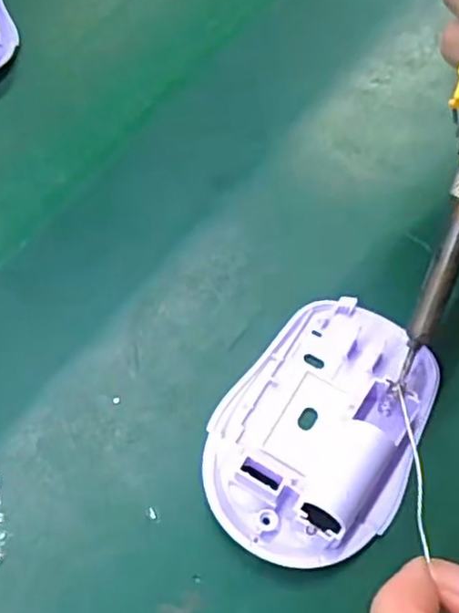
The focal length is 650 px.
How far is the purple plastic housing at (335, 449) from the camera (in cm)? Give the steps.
Endpoints: (398, 324), (247, 552)
True size ≈ 9.0 cm
Size in the image = √((398 − 247)² + (552 − 324)²) = 273 px
Depth = focal length × true size / size in the image = 650 × 9.0 / 273 = 21.4 cm
